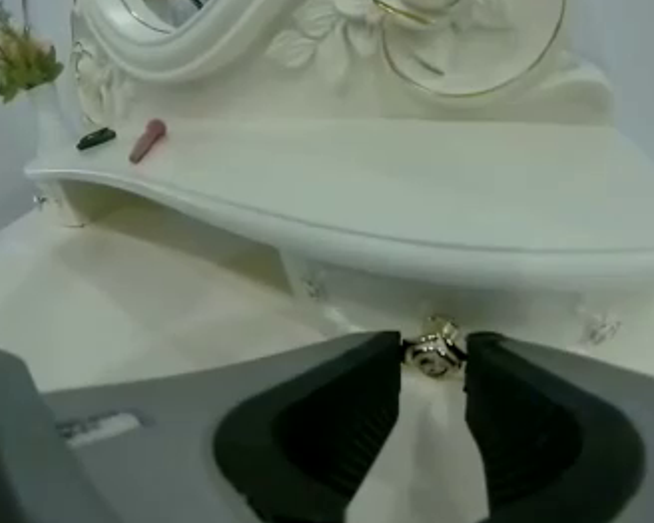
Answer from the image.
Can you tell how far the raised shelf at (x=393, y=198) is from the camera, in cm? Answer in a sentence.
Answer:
From the viewpoint of this photo, the raised shelf at (x=393, y=198) is 10 cm away.
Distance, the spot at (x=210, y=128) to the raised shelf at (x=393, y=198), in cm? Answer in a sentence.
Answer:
The estimated distance from the raised shelf at (x=393, y=198) to the spot at (x=210, y=128) is 24 cm.
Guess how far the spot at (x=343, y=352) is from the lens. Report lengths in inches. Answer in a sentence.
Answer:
The spot at (x=343, y=352) has a depth from the camera of 4 in.
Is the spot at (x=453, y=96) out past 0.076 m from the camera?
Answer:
yep
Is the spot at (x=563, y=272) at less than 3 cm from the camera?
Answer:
nope
